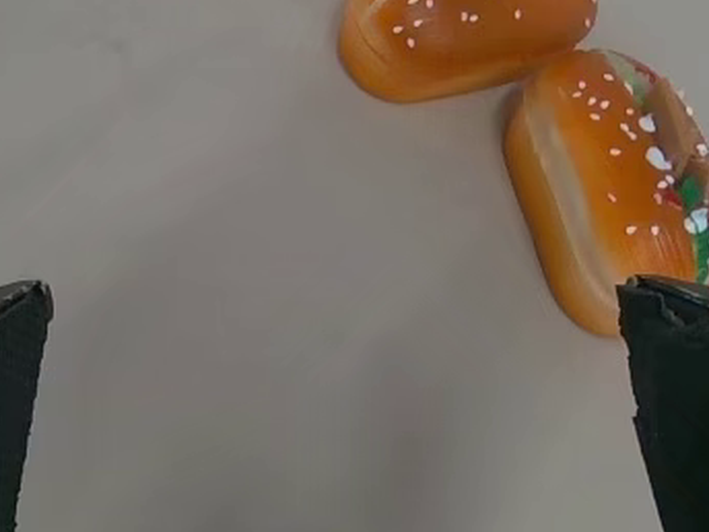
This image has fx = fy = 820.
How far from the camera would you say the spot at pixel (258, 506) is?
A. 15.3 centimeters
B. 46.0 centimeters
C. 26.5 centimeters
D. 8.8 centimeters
A
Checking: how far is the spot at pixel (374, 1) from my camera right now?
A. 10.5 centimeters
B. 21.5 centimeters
B
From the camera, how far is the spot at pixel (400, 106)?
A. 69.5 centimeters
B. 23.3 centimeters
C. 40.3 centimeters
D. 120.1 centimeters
B
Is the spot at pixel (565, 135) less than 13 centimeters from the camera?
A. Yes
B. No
B
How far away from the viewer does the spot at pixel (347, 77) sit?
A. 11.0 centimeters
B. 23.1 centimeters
B
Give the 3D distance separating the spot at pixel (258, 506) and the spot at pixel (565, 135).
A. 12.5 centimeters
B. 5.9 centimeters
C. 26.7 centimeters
A
